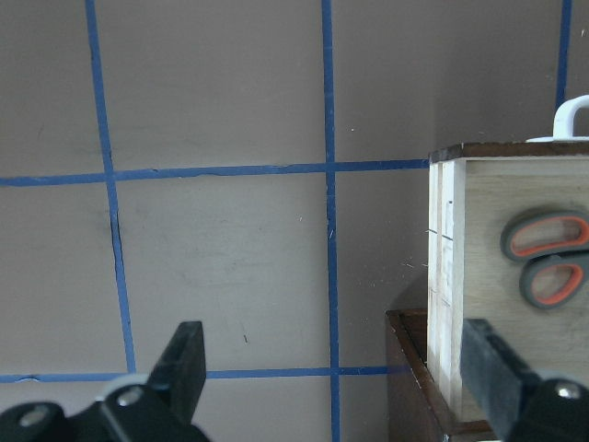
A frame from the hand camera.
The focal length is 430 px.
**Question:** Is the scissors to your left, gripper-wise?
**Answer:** No

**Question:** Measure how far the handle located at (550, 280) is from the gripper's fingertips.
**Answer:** About 268 mm

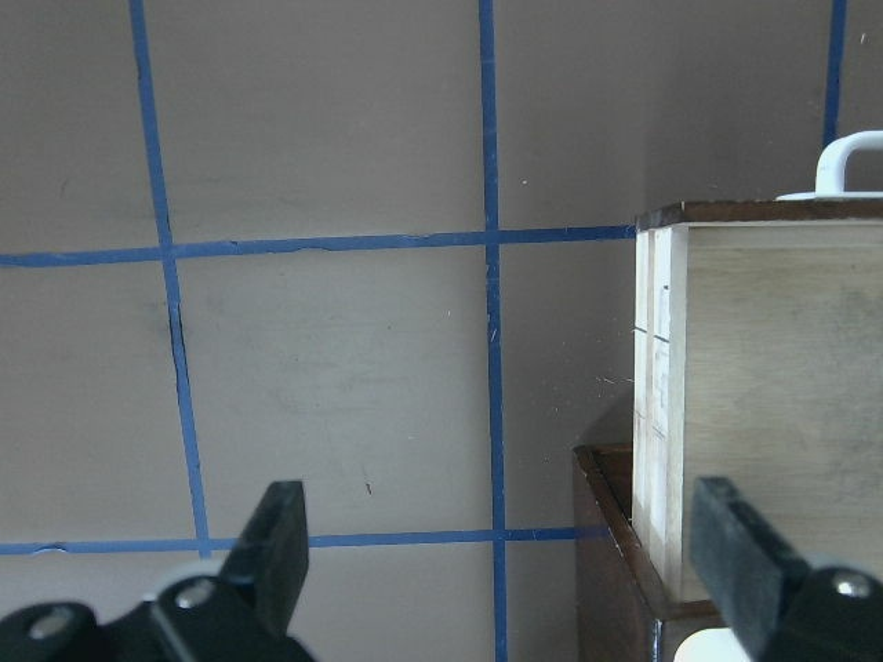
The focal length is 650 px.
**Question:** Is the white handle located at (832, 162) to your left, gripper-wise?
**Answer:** No

